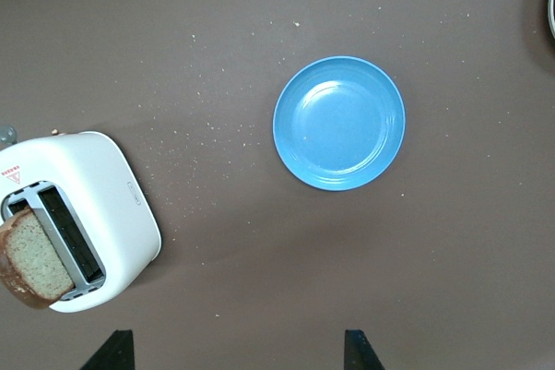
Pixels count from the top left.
Lining the jaws up with the blue plate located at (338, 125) requires a translation of 12.6 cm right and 14.7 cm up.
With the gripper as reference, the slice sits to the left.
Measured at the fingertips, my distance to the toaster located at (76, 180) is 34.8 cm.
In the gripper's forward direction, the gap from the tips to the slice measures 22.2 cm.
